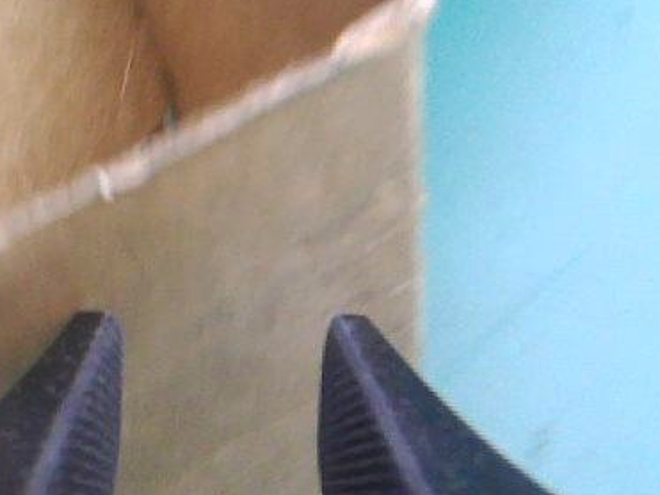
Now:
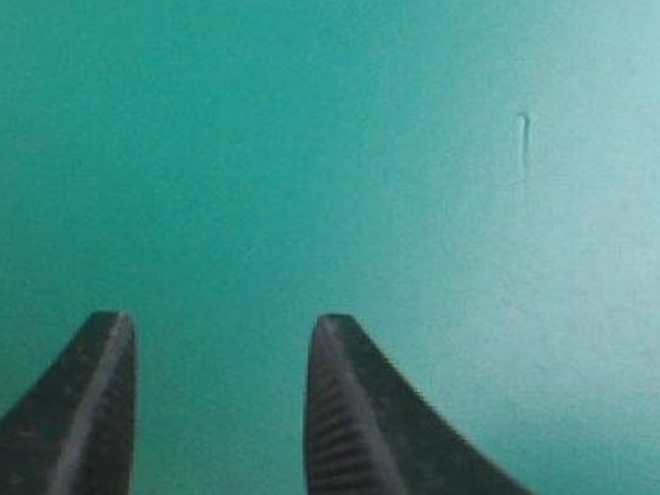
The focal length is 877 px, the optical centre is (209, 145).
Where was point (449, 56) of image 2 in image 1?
out of view
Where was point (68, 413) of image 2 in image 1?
on the gripper
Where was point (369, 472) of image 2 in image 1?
on the gripper
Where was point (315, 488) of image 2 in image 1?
on the gripper
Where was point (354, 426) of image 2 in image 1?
on the gripper
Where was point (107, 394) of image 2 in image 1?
on the gripper
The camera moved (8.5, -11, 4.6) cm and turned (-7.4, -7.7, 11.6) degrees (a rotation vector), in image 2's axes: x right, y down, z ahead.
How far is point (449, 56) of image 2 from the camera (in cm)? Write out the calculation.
In image 1: out of view, so can't triangulate
Depth by eye ~ 25.4 cm
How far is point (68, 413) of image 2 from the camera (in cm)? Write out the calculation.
In image 1: it moves with the camera, so can't triangulate
Depth by eye ~ 9.0 cm
